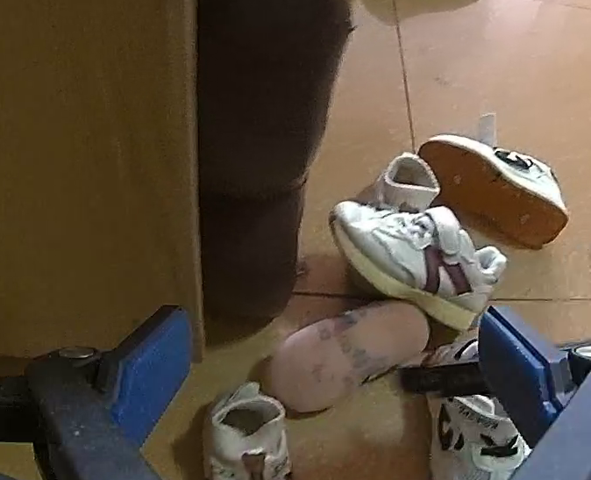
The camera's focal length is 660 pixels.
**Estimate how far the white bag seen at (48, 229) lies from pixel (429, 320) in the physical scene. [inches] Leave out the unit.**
white bag not visible

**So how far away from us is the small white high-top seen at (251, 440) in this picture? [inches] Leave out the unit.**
18.6

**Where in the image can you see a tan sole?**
(496, 190)

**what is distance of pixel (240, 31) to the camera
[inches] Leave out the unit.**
10.0

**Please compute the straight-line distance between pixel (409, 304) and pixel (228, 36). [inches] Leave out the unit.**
13.0

